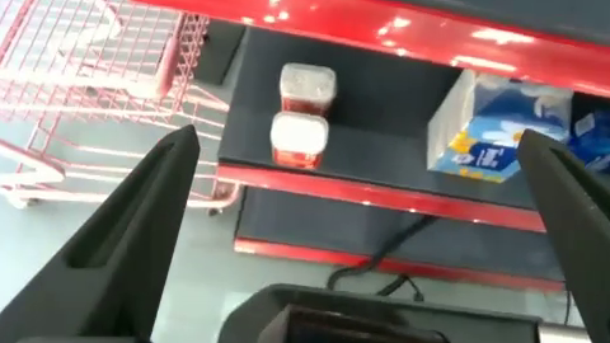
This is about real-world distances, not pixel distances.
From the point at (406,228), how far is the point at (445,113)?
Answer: 492 millimetres
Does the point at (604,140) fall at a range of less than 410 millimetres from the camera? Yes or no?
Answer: no
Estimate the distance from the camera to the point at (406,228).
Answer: 1088 millimetres
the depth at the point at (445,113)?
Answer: 661 millimetres
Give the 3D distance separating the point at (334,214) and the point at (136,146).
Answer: 587 millimetres
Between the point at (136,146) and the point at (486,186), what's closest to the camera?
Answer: the point at (486,186)
